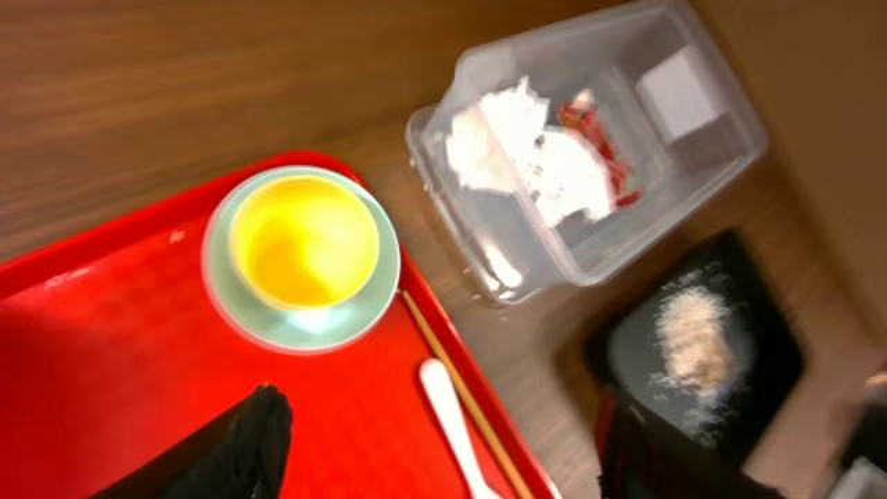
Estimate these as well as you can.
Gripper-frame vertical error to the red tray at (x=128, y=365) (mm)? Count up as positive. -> -106
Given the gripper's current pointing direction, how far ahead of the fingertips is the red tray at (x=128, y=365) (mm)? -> 136
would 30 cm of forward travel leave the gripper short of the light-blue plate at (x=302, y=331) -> no
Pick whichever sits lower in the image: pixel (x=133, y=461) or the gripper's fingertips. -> pixel (x=133, y=461)
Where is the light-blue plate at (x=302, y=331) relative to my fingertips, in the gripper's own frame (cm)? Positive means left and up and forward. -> (8.4, -8.8, 14.6)
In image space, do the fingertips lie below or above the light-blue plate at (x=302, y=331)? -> below
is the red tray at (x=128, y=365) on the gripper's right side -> no
